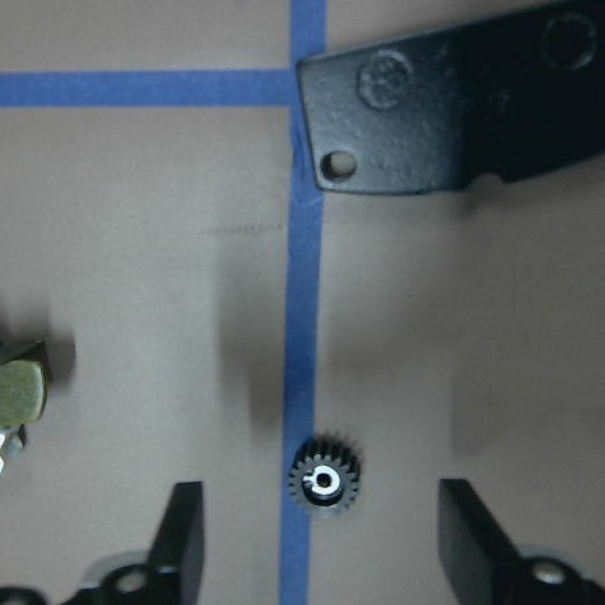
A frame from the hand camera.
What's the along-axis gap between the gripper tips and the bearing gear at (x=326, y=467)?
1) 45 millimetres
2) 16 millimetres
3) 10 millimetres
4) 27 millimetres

4

